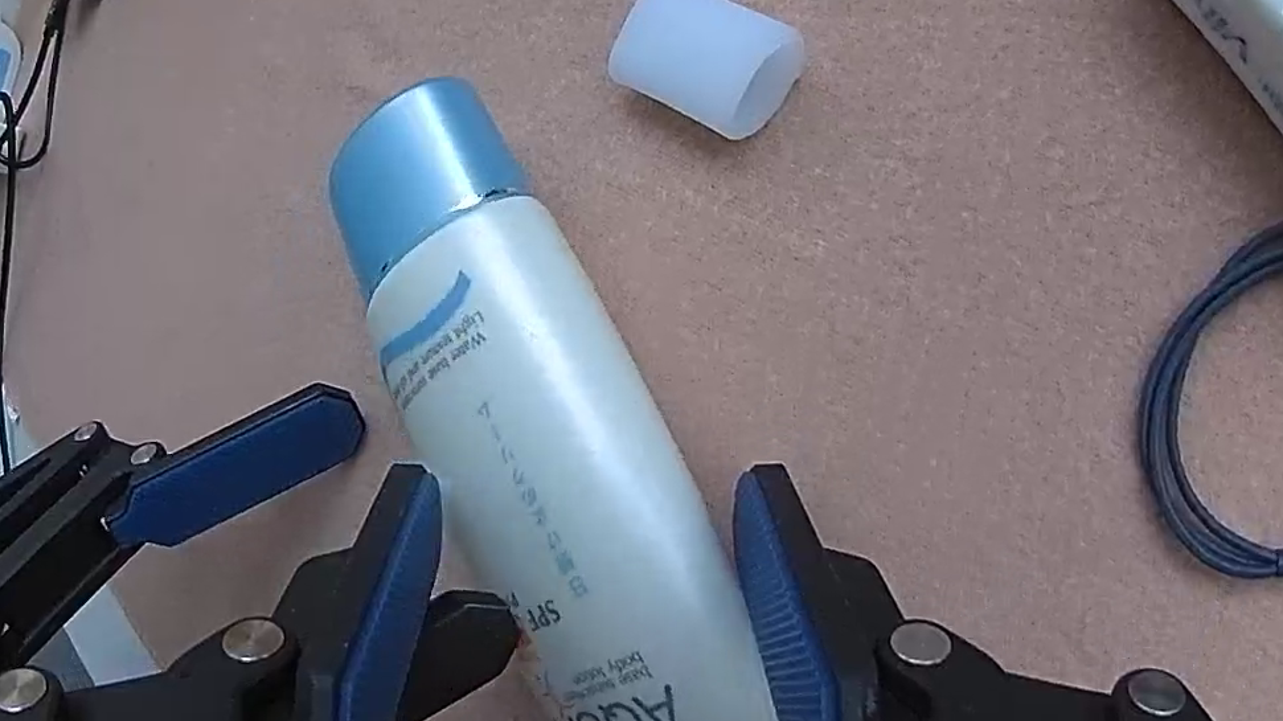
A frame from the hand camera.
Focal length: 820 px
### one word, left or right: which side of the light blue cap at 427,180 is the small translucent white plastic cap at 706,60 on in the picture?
right

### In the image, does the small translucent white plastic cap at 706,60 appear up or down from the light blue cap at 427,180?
up

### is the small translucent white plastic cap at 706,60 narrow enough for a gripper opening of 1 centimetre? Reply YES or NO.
NO

